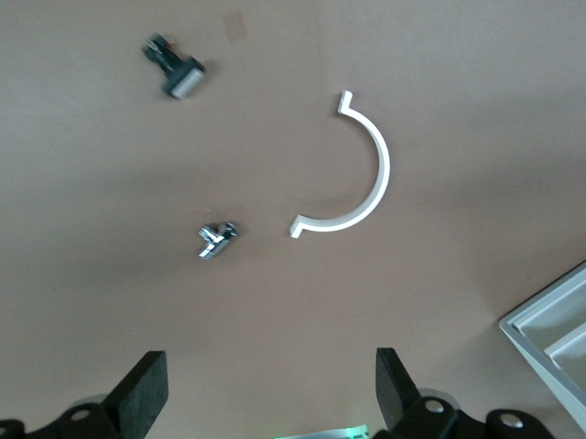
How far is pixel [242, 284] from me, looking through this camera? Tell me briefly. Maybe 51.0cm.
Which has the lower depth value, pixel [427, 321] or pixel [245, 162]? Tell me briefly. Pixel [245, 162] is nearer.
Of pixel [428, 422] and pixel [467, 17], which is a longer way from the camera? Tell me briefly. Probably pixel [467, 17].
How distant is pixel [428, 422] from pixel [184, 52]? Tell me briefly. Straight line: 43.3cm.
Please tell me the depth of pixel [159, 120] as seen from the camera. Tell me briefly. Maybe 43.0cm.
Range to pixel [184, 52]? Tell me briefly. It's about 40.7cm away.
